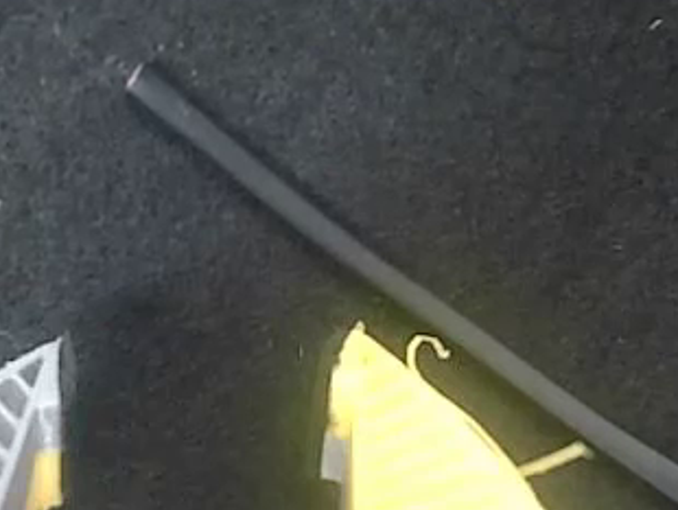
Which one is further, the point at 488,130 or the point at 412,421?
the point at 488,130

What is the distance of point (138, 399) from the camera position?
13.3cm

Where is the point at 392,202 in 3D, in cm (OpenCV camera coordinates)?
(0.7, -0.7, 13.6)

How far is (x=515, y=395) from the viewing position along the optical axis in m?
0.15

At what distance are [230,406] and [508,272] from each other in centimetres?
4.2

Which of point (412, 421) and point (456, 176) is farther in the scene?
point (456, 176)

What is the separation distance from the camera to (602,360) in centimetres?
14.9

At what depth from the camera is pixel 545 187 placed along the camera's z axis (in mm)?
142

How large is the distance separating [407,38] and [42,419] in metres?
0.07

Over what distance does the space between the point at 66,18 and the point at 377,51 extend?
40 millimetres

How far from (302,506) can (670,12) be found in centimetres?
8.3

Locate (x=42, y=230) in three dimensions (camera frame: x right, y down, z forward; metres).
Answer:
(-0.038, -0.003, 0.125)

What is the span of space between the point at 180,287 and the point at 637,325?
65mm

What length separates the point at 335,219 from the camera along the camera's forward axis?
5.31 inches

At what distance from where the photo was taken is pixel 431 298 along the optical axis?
13.9 centimetres

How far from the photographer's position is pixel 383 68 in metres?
0.13

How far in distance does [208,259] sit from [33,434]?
0.126 ft

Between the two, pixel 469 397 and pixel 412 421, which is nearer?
pixel 412 421

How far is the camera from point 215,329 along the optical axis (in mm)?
133

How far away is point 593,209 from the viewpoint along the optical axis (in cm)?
14.4

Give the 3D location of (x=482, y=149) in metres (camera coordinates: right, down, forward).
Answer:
(0.019, -0.014, 0.138)
